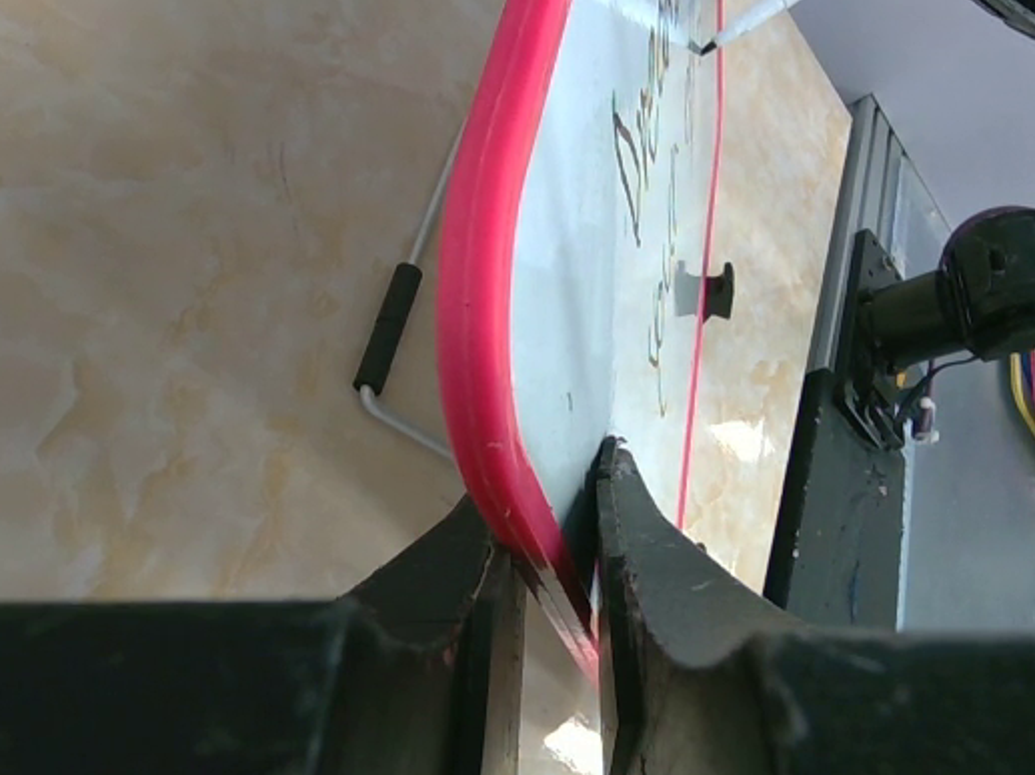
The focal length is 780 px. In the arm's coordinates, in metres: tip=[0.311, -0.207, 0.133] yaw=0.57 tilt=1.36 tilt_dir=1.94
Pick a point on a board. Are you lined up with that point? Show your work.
Board: at (579, 199)
Where the gripper would land if it went straight down: (285, 554)
Gap right in the picture ≈ -0.033 m, after correcting for the viewing angle (in raw pixels, the point is right of the landing spot)
Gap up in the picture ≈ 0.024 m
Picture right, in the arm's axes = (cos(yaw), sin(yaw)) = (cos(0.57), sin(0.57)) = (0.842, 0.540)
Picture up, in the arm's axes = (-sin(yaw), cos(yaw)) = (-0.540, 0.842)
Move = gap right × picture right + gap up × picture up = -0.033 × (0.842, 0.540) + 0.024 × (-0.540, 0.842) = (-0.041, 0.002) m
New position = tip + move = (0.311, -0.207) + (-0.041, 0.002) = (0.270, -0.205) m
Distance to move = √((-0.041)² + 0.002²) = 0.041 m
Lined up (within 0.02 m)? 0.041 ≥ 0.02, so no
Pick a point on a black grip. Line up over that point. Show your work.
Black grip: at (389, 327)
Where the gripper would land if it went straight down: (285, 554)
Gap right in the picture ≈ 0.024 m
Gap up in the picture ≈ 0.082 m
Picture right, in the arm's axes = (cos(yaw), sin(yaw)) = (cos(0.57), sin(0.57)) = (0.842, 0.540)
Picture up, in the arm's axes = (-sin(yaw), cos(yaw)) = (-0.540, 0.842)
Move = gap right × picture right + gap up × picture up = 0.024 × (0.842, 0.540) + 0.082 × (-0.540, 0.842) = (-0.024, 0.082) m
New position = tip + move = (0.311, -0.207) + (-0.024, 0.082) = (0.287, -0.125) m
Distance to move = √((-0.024)² + 0.082²) = 0.085 m
Already lined up (within 0.02 m)? 0.085 ≥ 0.02, so no
